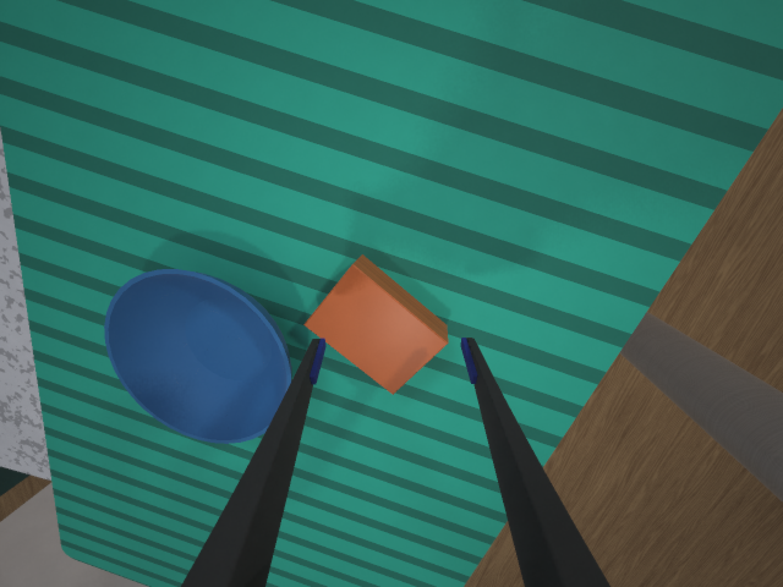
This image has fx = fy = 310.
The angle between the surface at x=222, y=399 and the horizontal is 43 degrees.
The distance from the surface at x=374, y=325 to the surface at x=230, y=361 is 131 mm.
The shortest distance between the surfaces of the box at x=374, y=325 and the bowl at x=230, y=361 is 15 mm.
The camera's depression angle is 69 degrees.
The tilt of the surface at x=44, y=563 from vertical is 0 degrees.
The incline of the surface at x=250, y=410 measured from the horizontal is 52 degrees.
